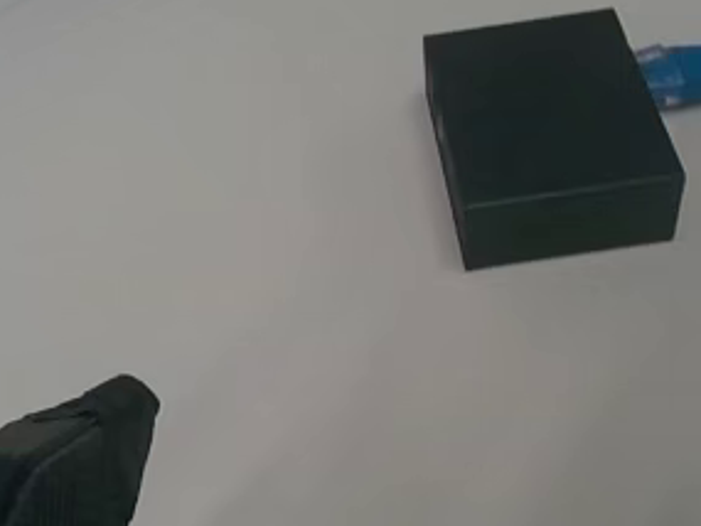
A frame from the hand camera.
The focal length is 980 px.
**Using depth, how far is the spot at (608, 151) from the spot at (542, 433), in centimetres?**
Estimated: 5.8 cm.

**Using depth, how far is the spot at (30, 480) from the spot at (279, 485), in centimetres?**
Estimated: 10.1 cm.

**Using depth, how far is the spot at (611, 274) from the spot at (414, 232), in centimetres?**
Estimated: 4.2 cm.

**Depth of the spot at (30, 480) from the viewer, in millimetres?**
It's about 74 mm away.

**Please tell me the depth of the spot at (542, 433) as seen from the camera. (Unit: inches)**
I'd estimate 6.8 in.

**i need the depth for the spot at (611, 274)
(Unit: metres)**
Its depth is about 0.194 m.

